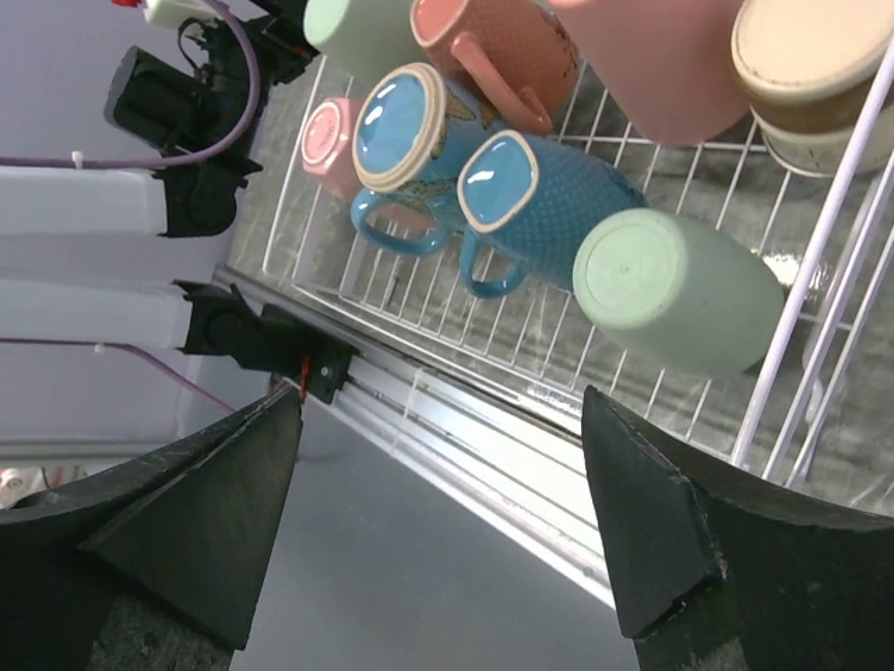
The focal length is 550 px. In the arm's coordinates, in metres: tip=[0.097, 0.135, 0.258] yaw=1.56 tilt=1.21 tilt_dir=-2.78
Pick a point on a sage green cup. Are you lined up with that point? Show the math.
Sage green cup: at (668, 287)
Going straight down, the gripper lands at: (740, 420)
Gap right in the image ≈ 0.023 m (as if seen from straight overhead; perspective puts the point's pixel left of the landing spot)
Gap up in the image ≈ 0.048 m
Image right, in the arm's axes = (cos(yaw), sin(yaw)) = (cos(1.56), sin(1.56)) = (0.011, 1.000)
Image up, in the arm's axes = (-sin(yaw), cos(yaw)) = (-1.000, 0.011)
Move = gap right * image right + gap up * image up = 0.023 * (0.011, 1.000) + 0.048 * (-1.000, 0.011) = (-0.048, 0.024) m
Target = tip + move = (0.097, 0.135) + (-0.048, 0.024) = (0.049, 0.159) m
Length of the move = sqrt((-0.048)^2 + 0.024^2) = 0.054 m
Lined up (within 0.02 m)? 0.054 >= 0.02, so no
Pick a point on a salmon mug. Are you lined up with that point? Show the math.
Salmon mug: at (507, 49)
Going straight down, the gripper lands at: (740, 420)
Gap right in the image ≈ -0.083 m
Gap up in the image ≈ 0.231 m
Image right, in the arm's axes = (cos(yaw), sin(yaw)) = (cos(1.56), sin(1.56)) = (0.011, 1.000)
Image up, in the arm's axes = (-sin(yaw), cos(yaw)) = (-1.000, 0.011)
Move = gap right * image right + gap up * image up = -0.083 * (0.011, 1.000) + 0.231 * (-1.000, 0.011) = (-0.232, -0.080) m
Target = tip + move = (0.097, 0.135) + (-0.232, -0.080) = (-0.135, 0.055) m
Length of the move = sqrt((-0.232)^2 + (-0.080)^2) = 0.245 m
Lined up (within 0.02 m)? 0.245 >= 0.02, so no
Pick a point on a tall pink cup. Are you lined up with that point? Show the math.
Tall pink cup: at (660, 55)
Going straight down, the gripper lands at: (740, 420)
Gap right in the image ≈ 0.017 m (as if seen from straight overhead; perspective puts the point's pixel left of the landing spot)
Gap up in the image ≈ 0.168 m
Image right, in the arm's axes = (cos(yaw), sin(yaw)) = (cos(1.56), sin(1.56)) = (0.011, 1.000)
Image up, in the arm's axes = (-sin(yaw), cos(yaw)) = (-1.000, 0.011)
Move = gap right * image right + gap up * image up = 0.017 * (0.011, 1.000) + 0.168 * (-1.000, 0.011) = (-0.168, 0.019) m
Target = tip + move = (0.097, 0.135) + (-0.168, 0.019) = (-0.071, 0.154) m
Length of the move = sqrt((-0.168)^2 + 0.019^2) = 0.169 m
Lined up (within 0.02 m)? 0.169 >= 0.02, so no
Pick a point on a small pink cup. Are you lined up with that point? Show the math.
Small pink cup: at (327, 133)
Going straight down, the gripper lands at: (740, 420)
Gap right in the image ≈ -0.210 m
Gap up in the image ≈ 0.203 m
Image right, in the arm's axes = (cos(yaw), sin(yaw)) = (cos(1.56), sin(1.56)) = (0.011, 1.000)
Image up, in the arm's axes = (-sin(yaw), cos(yaw)) = (-1.000, 0.011)
Move = gap right * image right + gap up * image up = -0.210 * (0.011, 1.000) + 0.203 * (-1.000, 0.011) = (-0.205, -0.208) m
Target = tip + move = (0.097, 0.135) + (-0.205, -0.208) = (-0.108, -0.073) m
Length of the move = sqrt((-0.205)^2 + (-0.208)^2) = 0.292 m
Lined up (within 0.02 m)? 0.292 >= 0.02, so no
